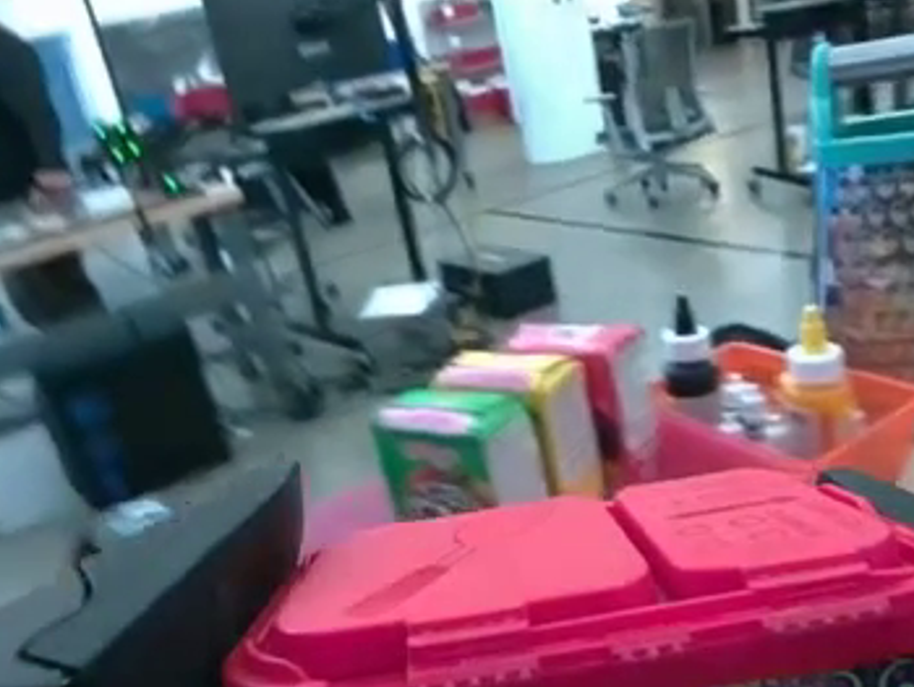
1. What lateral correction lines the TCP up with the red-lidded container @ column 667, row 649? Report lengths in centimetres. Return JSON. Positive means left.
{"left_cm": -0.4}
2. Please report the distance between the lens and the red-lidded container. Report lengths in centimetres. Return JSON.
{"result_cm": 6.7}
